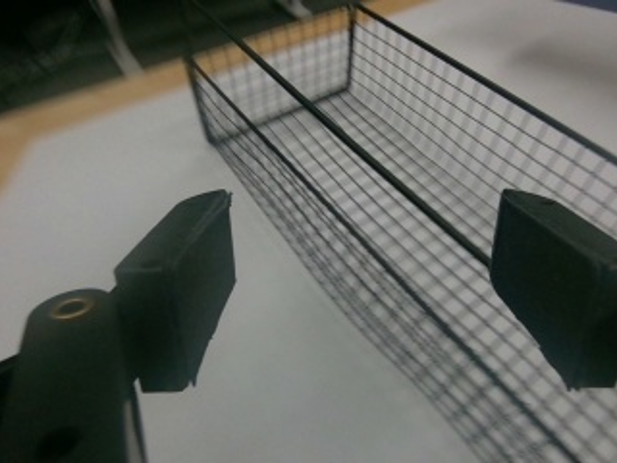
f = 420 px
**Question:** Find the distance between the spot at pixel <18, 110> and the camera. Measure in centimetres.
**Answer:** 139.5 centimetres

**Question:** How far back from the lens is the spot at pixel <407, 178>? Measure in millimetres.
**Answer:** 324 millimetres

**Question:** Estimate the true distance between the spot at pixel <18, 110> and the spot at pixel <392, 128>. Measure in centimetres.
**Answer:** 146.9 centimetres

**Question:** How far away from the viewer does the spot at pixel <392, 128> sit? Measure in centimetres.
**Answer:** 36.4 centimetres

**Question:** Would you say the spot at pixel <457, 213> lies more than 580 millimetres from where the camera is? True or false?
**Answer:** False

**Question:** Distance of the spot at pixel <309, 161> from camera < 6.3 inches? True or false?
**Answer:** False

